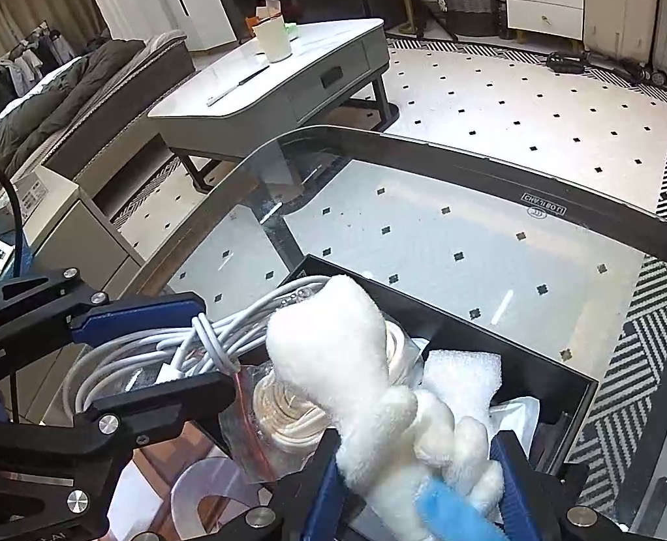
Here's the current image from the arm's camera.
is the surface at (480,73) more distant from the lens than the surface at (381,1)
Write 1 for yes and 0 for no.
0

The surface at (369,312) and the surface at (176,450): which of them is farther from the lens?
surface at (176,450)

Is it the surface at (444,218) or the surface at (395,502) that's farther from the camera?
surface at (444,218)

